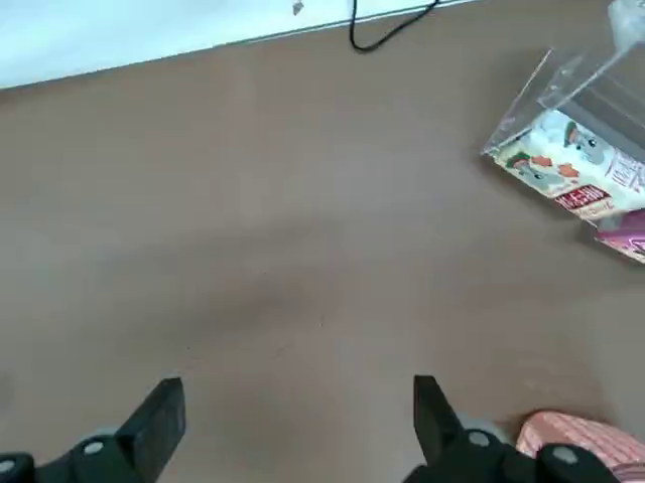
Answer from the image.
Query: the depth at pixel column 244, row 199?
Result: 20.9 inches
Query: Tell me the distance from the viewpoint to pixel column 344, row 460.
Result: 22.0 inches
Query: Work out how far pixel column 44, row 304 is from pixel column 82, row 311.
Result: 2.2 inches
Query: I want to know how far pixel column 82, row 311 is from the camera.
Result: 21.7 inches
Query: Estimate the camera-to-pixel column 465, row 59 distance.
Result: 20.0 inches
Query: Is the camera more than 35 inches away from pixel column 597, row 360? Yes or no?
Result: no
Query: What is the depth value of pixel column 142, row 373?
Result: 21.9 inches
